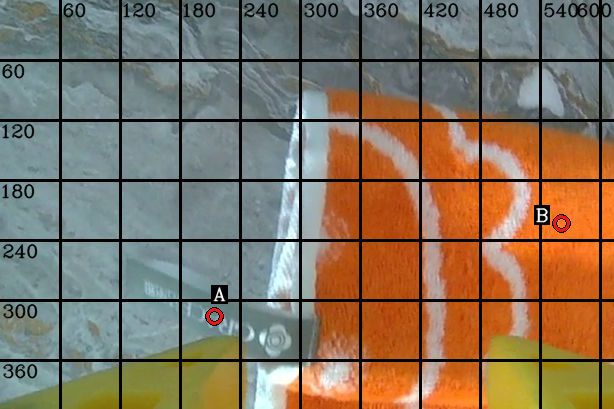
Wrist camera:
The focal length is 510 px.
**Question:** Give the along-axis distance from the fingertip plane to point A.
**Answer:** Approx. 3.5 cm.

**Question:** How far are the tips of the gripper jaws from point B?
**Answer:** It measures 10.5 cm.

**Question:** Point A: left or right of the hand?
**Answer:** Left for point A.

